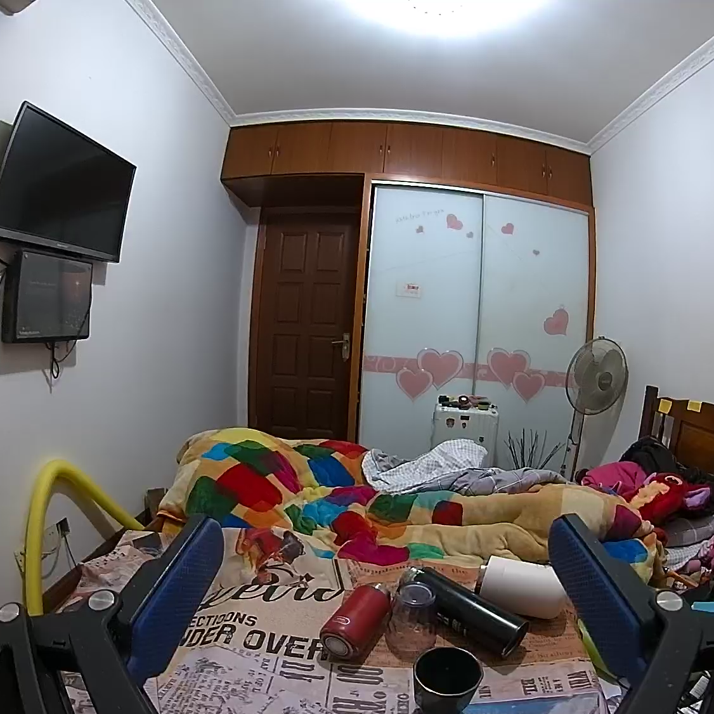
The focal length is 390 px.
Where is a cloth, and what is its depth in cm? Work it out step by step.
Position in the image: (447, 460)
Edges: (364, 474), (485, 458)
Size in pixels = sqrt((485 - 364)**2 + (474 - 458)**2) = 122 px
Real size ~ 44.2 cm
Depth = focal length * real size / size in pixels = 390 * 44.2 / 122 = 141.3 cm
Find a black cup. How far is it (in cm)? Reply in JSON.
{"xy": [447, 675], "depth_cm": 35.7}
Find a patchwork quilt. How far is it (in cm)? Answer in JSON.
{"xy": [295, 494], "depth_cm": 107.5}
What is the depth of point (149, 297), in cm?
162.9
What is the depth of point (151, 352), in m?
1.725
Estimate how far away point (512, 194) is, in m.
2.161
